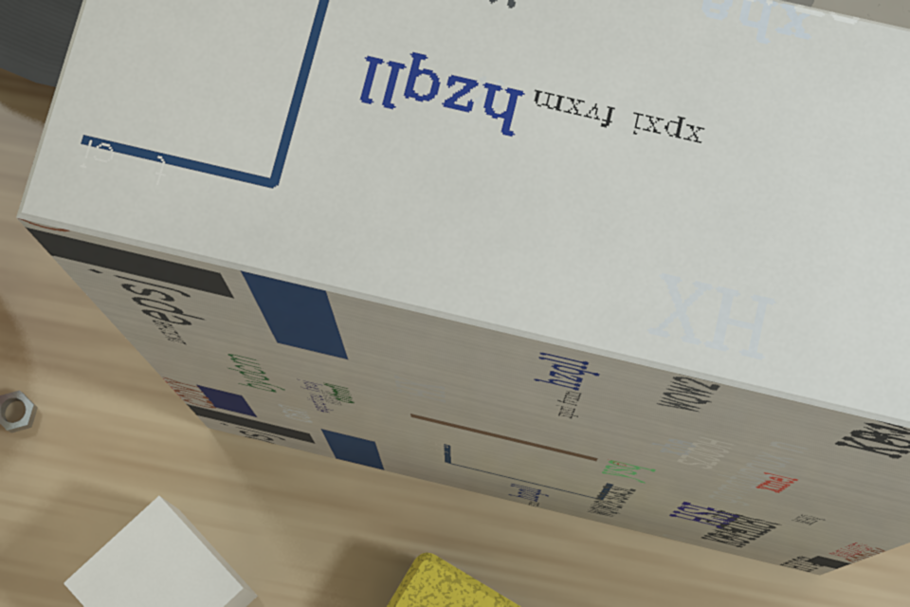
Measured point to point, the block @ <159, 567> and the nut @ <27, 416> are 6 centimetres apart.
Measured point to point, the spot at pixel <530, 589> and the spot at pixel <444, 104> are 22 centimetres apart.
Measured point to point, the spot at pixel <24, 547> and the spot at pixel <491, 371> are 21 centimetres apart.
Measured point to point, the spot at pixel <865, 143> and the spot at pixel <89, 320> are 26 centimetres apart.
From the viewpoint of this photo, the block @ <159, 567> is 43 centimetres away.
